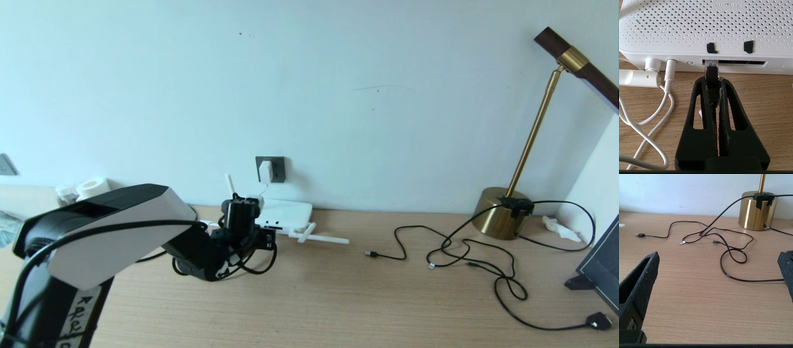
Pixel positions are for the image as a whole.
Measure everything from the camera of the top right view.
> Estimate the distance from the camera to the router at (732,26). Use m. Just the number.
0.135
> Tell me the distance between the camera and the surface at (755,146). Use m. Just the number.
0.073
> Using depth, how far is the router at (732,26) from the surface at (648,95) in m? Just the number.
0.101
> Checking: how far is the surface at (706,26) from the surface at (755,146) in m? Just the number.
0.105
